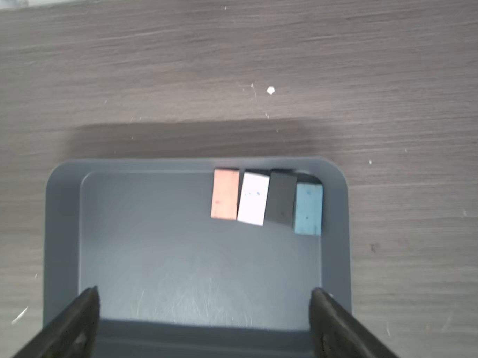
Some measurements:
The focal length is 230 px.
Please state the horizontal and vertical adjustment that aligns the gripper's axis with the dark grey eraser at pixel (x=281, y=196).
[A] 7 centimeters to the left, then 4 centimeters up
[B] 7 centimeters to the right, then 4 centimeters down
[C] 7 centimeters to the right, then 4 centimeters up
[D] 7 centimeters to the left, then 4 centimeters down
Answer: [B]
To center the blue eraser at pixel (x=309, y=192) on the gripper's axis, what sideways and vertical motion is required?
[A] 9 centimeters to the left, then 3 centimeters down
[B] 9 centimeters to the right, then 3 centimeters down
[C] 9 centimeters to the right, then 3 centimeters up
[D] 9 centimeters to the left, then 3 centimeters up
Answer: [B]
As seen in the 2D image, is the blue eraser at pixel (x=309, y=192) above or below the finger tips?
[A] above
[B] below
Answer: [A]
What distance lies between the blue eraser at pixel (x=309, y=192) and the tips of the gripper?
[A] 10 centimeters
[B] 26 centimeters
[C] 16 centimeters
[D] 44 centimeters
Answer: [C]
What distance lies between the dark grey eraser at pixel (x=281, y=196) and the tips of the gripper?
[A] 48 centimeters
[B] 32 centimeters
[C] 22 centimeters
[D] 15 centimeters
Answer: [D]
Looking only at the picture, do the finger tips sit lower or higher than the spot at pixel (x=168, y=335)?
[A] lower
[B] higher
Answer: [B]
